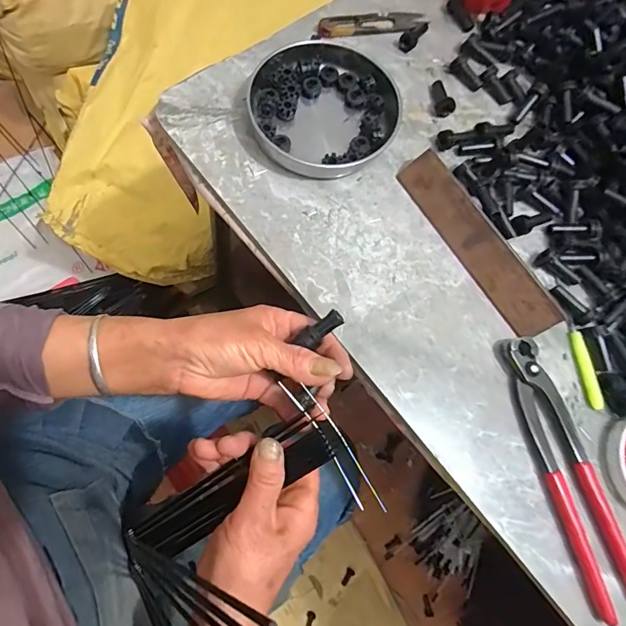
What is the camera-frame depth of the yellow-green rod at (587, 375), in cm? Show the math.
Edge pixels: (573, 329), (599, 411)
Actual size across the view ≈ 6.9 cm
Apparent size = √((599 − 573)² + (411 − 329)²) = 86 px
Focal length ≈ 420 px
Depth = focal length × actual size / apparent size = 420 × 6.9 / 86 = 33.7 cm
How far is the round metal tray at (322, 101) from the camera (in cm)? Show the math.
Edge pixels: (246, 109), (400, 109)
Actual size across the view ≈ 14.7 cm
Apparent size = 400 − 246 = 154 px
Depth = focal length × actual size / apparent size = 420 × 14.7 / 154 = 40.1 cm
